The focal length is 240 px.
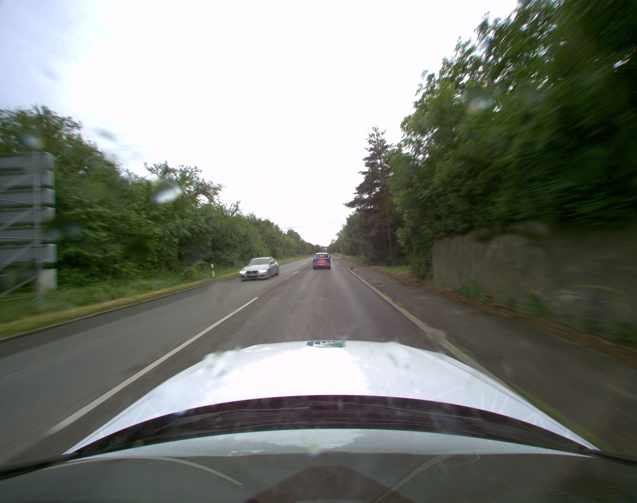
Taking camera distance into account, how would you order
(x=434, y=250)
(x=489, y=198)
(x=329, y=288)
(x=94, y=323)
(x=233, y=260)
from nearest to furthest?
1. (x=489, y=198)
2. (x=94, y=323)
3. (x=434, y=250)
4. (x=329, y=288)
5. (x=233, y=260)

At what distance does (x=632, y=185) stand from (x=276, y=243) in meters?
53.8

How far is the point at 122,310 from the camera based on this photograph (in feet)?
25.2

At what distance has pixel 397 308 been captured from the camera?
6259mm

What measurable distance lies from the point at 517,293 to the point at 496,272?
0.74 meters

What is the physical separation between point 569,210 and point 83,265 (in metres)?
17.4

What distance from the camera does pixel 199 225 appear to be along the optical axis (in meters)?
20.3

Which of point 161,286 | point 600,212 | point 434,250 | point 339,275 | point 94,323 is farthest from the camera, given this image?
point 339,275

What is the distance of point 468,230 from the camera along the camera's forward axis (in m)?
7.00

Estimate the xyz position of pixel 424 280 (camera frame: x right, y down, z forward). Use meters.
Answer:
(4.16, 1.22, 9.77)

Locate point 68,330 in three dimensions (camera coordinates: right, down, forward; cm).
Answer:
(-610, 190, 570)

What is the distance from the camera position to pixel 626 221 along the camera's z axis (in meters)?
3.31

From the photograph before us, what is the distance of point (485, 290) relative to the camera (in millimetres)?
6022

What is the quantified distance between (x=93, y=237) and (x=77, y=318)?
6.62 metres

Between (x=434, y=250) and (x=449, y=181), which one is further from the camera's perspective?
(x=434, y=250)

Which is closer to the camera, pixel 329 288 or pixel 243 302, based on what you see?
pixel 243 302

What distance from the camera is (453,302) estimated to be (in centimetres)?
633

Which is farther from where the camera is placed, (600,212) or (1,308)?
(1,308)

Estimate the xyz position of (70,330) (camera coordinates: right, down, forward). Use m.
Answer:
(-6.01, 1.89, 5.68)

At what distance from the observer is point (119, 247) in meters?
12.0

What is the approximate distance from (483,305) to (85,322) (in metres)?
10.3

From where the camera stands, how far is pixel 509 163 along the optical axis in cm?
400

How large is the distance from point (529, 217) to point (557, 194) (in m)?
1.04
